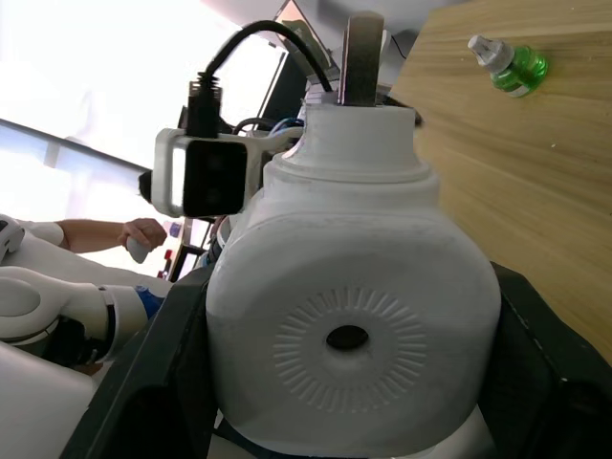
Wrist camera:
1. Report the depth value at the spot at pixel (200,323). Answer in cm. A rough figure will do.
Depth: 7 cm.
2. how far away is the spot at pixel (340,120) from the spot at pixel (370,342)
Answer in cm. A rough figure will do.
Roughly 4 cm.
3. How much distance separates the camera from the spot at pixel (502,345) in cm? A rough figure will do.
Maybe 7 cm.
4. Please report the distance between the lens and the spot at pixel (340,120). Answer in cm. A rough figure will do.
It's about 7 cm away.
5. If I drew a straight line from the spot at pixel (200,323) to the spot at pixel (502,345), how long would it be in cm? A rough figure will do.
Best guess: 6 cm.
